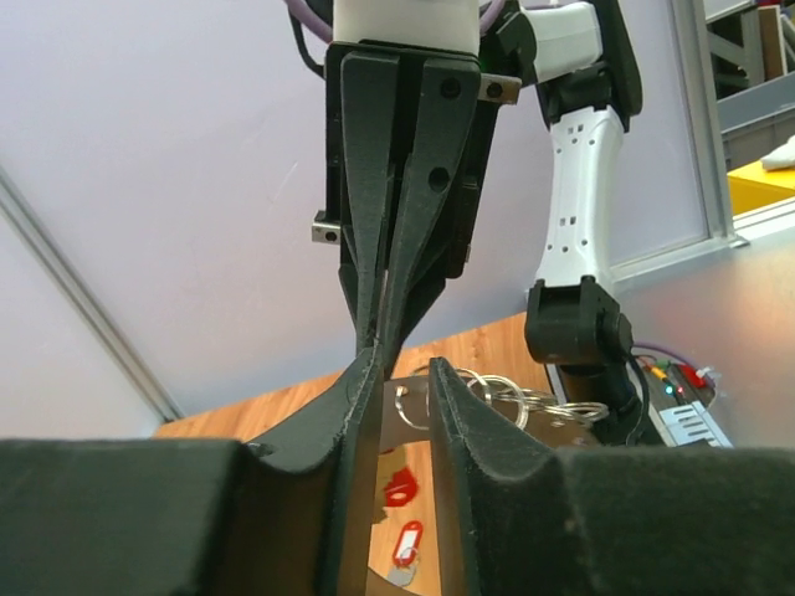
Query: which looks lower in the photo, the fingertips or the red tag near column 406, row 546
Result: the red tag near column 406, row 546
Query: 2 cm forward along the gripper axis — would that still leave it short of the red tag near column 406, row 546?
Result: yes
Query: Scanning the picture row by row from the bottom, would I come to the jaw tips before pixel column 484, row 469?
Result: no
